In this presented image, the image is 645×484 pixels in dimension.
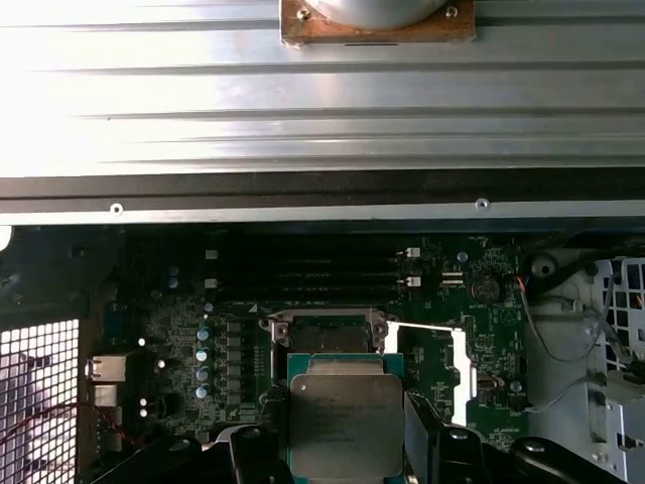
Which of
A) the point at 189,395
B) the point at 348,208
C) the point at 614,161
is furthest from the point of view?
the point at 614,161

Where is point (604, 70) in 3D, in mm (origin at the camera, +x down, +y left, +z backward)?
(-145, -231, -324)

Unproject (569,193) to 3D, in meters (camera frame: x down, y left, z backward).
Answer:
(-0.020, -0.092, -0.147)

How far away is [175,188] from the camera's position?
149mm

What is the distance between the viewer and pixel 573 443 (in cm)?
29.7

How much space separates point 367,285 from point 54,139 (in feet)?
0.93

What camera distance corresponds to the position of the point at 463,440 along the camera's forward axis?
103 mm

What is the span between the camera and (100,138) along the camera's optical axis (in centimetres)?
32.6

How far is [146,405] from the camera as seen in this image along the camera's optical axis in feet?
0.93

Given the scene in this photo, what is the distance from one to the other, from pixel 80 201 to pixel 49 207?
0.01 m

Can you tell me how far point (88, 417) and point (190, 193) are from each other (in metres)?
0.21

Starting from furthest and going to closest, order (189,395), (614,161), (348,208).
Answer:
(614,161) → (189,395) → (348,208)

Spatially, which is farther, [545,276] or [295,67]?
[295,67]

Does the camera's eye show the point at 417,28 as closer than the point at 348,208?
No

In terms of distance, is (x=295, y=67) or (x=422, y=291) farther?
(x=295, y=67)

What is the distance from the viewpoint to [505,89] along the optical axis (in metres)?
0.33

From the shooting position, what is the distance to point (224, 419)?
0.29 metres

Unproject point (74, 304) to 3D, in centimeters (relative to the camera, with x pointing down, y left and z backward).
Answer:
(3.6, 15.9, -25.2)

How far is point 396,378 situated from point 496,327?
17.5cm

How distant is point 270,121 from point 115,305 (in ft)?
0.61

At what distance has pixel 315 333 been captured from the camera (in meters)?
0.29

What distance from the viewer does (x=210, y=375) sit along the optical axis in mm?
289

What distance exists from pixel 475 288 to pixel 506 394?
8.0cm
